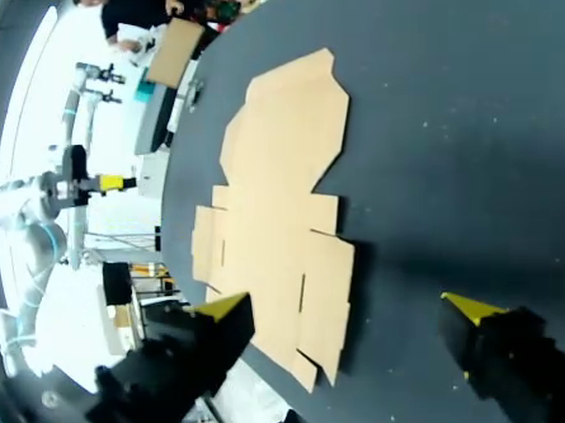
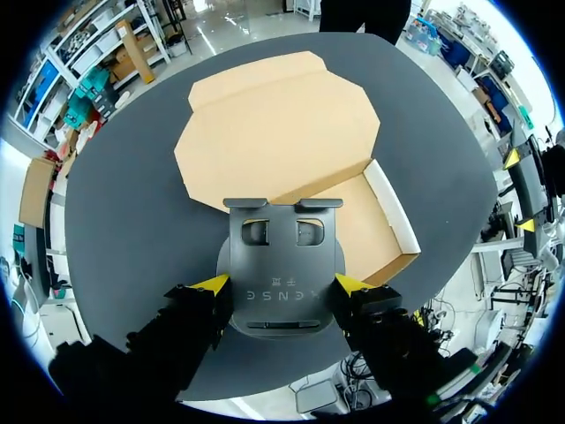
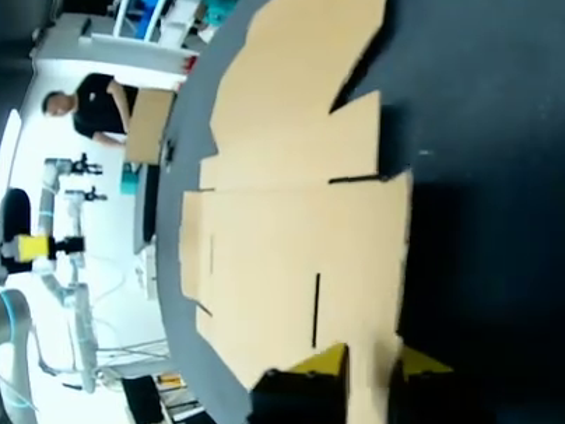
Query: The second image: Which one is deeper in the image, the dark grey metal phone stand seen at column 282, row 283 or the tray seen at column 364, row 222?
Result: The tray
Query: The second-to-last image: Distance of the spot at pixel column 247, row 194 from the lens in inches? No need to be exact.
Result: Approx. 8 in
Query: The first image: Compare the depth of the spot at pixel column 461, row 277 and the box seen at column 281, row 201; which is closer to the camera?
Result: The spot at pixel column 461, row 277
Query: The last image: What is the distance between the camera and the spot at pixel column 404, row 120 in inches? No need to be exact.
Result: Approx. 5 in
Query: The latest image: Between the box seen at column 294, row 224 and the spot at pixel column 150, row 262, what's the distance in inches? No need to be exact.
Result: Approx. 109 in
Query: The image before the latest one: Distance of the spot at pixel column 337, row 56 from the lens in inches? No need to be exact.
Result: Approx. 13 in
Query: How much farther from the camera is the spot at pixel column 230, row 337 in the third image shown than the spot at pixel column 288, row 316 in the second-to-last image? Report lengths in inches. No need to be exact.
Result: 7 in
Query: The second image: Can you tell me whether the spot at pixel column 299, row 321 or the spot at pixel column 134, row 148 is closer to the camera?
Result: The spot at pixel column 299, row 321
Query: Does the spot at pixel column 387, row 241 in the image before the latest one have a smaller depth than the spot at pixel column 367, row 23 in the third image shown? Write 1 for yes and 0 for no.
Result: 0
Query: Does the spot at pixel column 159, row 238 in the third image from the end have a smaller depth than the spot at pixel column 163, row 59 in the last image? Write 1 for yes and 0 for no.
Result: 1
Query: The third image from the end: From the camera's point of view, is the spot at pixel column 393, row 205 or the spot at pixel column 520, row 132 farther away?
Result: The spot at pixel column 393, row 205
